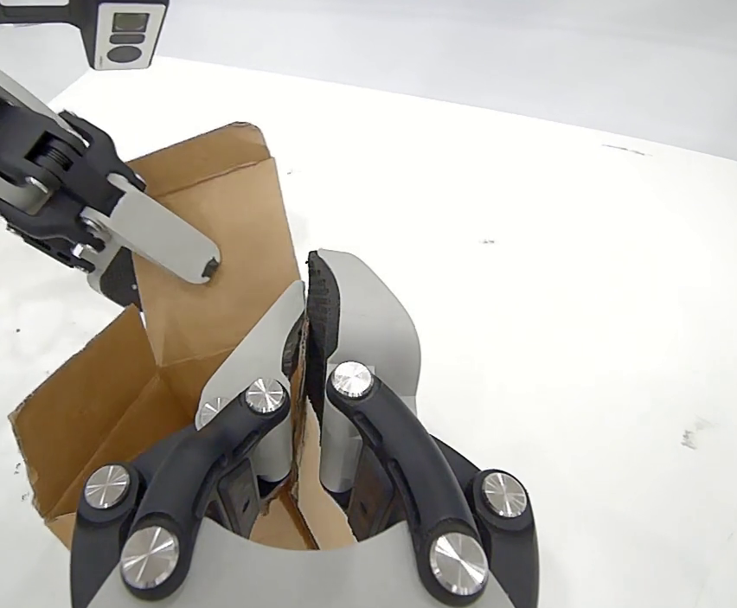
more distant of the point at (242, 34) / the point at (632, 419) = the point at (242, 34)
relative depth the point at (621, 29) wrt the point at (566, 436) = 1328 mm
farther one between the point at (546, 37) and the point at (530, 435) = the point at (546, 37)
